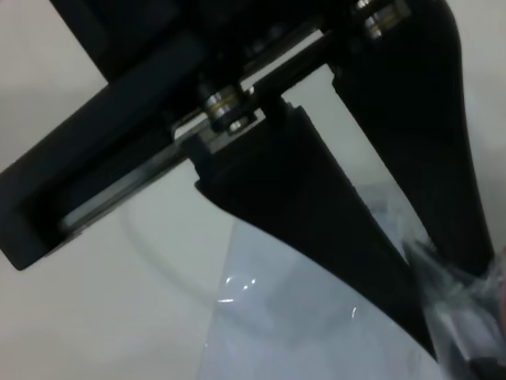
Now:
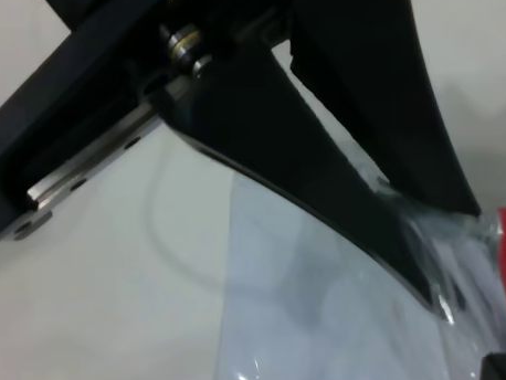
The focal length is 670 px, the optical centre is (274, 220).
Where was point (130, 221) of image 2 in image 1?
[119, 222]
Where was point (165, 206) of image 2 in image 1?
[157, 208]
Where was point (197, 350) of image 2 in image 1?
[186, 364]
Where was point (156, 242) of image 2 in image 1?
[146, 246]
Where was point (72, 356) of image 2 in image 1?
[49, 362]
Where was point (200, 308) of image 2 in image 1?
[191, 320]
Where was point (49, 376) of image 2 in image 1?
out of view
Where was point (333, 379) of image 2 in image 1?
out of view
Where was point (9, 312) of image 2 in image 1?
out of view
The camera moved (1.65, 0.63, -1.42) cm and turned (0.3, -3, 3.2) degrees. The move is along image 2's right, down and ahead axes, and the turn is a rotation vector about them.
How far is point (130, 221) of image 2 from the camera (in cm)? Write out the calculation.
In image 1: (119, 222)
Lens distortion: small
Corrected for the turn = (119, 222) rotated by (-0.3, 3, -3.2) degrees = (156, 233)
Shift in x = 156 - 130 = 26 px
Pixels from centre = 156 - 274 = -118 px
Depth = (focal length × move right - pixels from centre × move ahead) / shift = (670 × 1.65 - (-118) × (-1.42)) / 26 = (1105.5 - 167.56) / 26 = 937.94 / 26 = 36.1 cm
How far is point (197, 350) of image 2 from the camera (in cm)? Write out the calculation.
In image 1: (186, 364)
Lens distortion: small
Corrected for the turn = (186, 364) rotated by (-0.3, 3, -3.2) degrees = (230, 371)
Shift in x = 230 - 197 = 33 px
Pixels from centre = 230 - 274 = -44 px
Depth = (focal length × move right - pixels from centre × move ahead) / shift = (670 × 1.65 - (-44) × (-1.42)) / 33 = (1105.5 - 62.48) / 33 = 1043.02 / 33 = 31.6 cm
